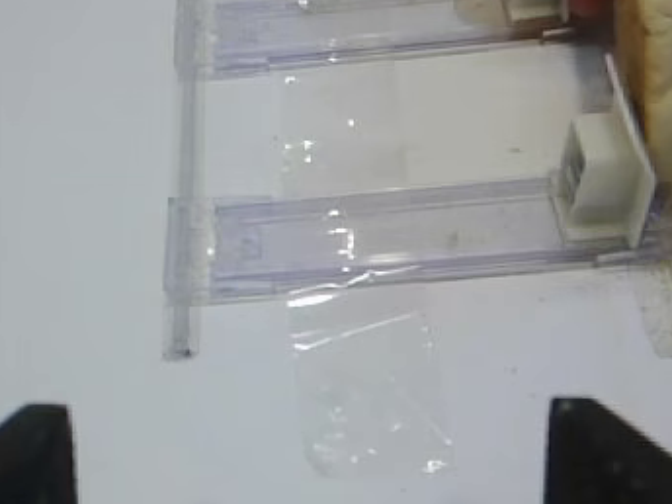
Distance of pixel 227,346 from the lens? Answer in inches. 12.0
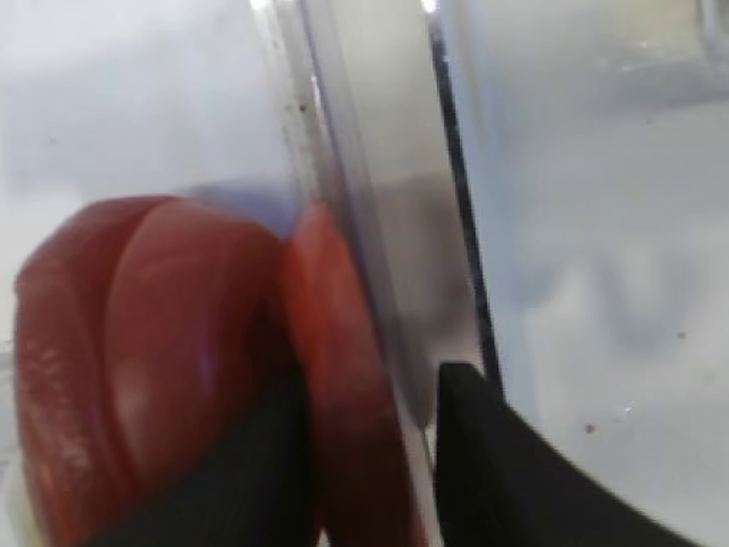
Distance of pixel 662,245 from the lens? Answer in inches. 5.9
